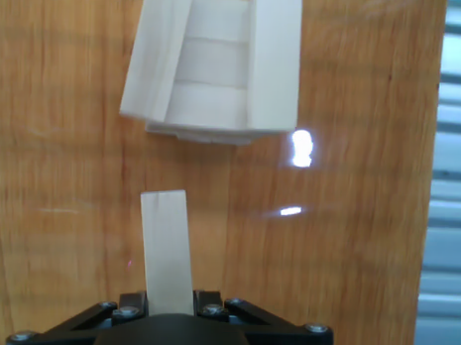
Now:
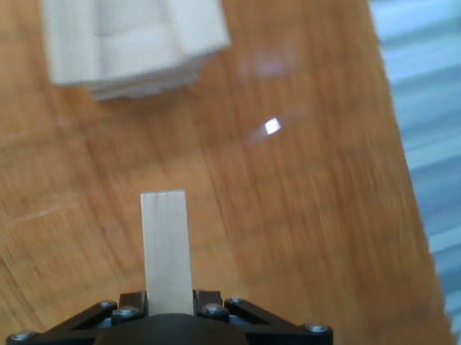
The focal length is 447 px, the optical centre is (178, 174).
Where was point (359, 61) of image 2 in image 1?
[408, 184]
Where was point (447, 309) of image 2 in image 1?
out of view
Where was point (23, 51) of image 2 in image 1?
[97, 58]
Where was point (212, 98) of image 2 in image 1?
[255, 166]
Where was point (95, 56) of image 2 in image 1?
[166, 98]
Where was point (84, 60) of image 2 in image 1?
[154, 99]
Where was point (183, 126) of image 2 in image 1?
[218, 182]
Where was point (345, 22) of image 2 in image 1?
[408, 141]
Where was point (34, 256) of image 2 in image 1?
[31, 251]
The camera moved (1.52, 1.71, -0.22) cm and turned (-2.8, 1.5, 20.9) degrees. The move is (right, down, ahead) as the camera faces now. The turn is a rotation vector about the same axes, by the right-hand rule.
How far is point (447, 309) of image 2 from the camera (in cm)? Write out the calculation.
In image 1: out of view, so can't triangulate
Depth ≈ 39.1 cm
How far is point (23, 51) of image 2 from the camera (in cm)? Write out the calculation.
In image 1: (97, 58)
Lens distortion: small
Without the rotation = (97, 58) rotated by (2.8, -1.5, -20.9) degrees = (43, 74)
Shift in y = 74 - 51 = 23 px
Pixels from centre = 74 - 174 = -100 px
Depth = (focal length * move down - pixels from centre * move ahead) / shift = (447 * 1.71 - (-100) * (-0.22)) / 23 = (764.37 - 22) / 23 = 742.37 / 23 = 32.3 cm
